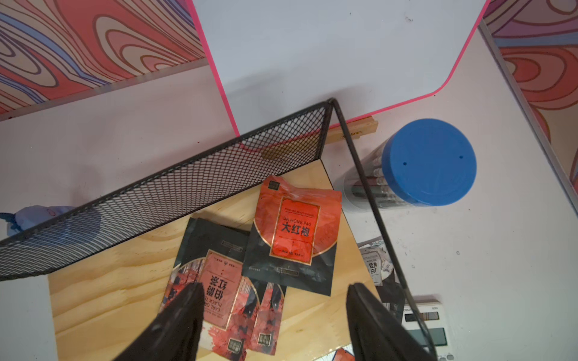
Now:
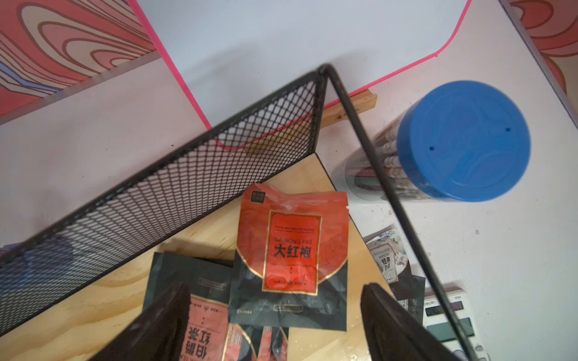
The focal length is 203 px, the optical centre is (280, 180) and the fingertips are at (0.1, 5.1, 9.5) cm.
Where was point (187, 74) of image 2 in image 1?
[227, 87]
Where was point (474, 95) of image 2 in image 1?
[439, 129]
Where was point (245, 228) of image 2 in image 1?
[262, 207]
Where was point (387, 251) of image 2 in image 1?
[375, 258]
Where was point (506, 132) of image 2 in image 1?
[459, 158]
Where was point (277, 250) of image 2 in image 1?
[284, 226]
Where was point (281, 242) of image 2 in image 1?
[287, 221]
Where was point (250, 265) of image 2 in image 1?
[263, 235]
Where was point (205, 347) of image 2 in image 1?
[222, 291]
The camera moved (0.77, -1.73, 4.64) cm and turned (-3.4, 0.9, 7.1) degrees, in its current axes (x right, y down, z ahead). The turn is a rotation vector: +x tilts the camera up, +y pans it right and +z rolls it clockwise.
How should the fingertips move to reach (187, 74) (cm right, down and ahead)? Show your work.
In image 1: (227, 87)
Lens distortion: small
Without the rotation = (227, 87) rotated by (3.4, -0.9, -7.1) degrees = (210, 79)
Disparity in x = 210 - 187 = 23 px
Pixels from centre = 210 - 280 = -70 px
Depth = (focal length * move right - pixels from centre * move ahead) / disparity = (203 * 0.77 - (-70) * 4.64) / 23 = (156.31 - (-324.8)) / 23 = 481.11 / 23 = 20.9 cm
Right of the camera: about -9.6 cm
Down from the camera: about -10.2 cm
Offset = (right, down, depth) - fingertips = (-9.6, -10.2, 20.9) - (0.1, 5.1, 9.5) = (-9.7, -15.3, 11.4) cm
Between the fingers? no
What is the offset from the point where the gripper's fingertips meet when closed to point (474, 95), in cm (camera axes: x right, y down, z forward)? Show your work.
In image 1: (439, 129)
Lens distortion: small
Without the rotation = (439, 129) rotated by (3.4, -0.9, -7.1) degrees = (429, 97)
Disparity in x = 429 - 474 = -45 px
Pixels from centre = 429 - 280 = 149 px
Depth = (focal length * move right - pixels from centre * move ahead) / disparity = (203 * 0.77 - 149 * 4.64) / (-45) = (156.31 - 691.36) / (-45) = -535.05 / (-45) = 11.9 cm
Right of the camera: about 11.5 cm
Down from the camera: about -4.7 cm
Offset = (right, down, depth) - fingertips = (11.5, -4.7, 11.9) - (0.1, 5.1, 9.5) = (11.4, -9.8, 2.4) cm
Between the fingers? no
